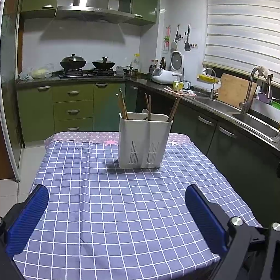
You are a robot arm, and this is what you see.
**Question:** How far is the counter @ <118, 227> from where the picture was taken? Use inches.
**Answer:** Around 12.3 inches

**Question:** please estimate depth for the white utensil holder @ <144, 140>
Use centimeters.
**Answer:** Around 45.5 centimeters

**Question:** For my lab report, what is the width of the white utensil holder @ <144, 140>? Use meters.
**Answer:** Around 0.140 meters

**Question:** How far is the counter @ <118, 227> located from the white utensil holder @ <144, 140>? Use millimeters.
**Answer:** Around 243 millimeters

